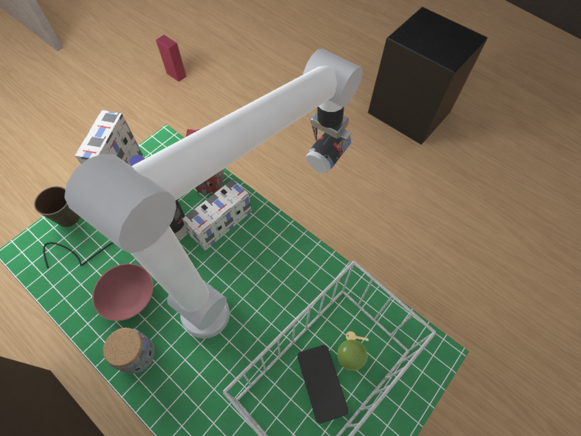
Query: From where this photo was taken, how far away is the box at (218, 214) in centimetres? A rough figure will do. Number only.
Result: 103
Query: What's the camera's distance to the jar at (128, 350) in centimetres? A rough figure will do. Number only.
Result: 86
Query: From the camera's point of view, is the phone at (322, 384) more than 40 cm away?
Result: Yep
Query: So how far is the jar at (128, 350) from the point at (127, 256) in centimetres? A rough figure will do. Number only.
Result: 29
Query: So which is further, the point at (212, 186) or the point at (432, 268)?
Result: point at (432, 268)
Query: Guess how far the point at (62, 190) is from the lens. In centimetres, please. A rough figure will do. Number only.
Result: 108
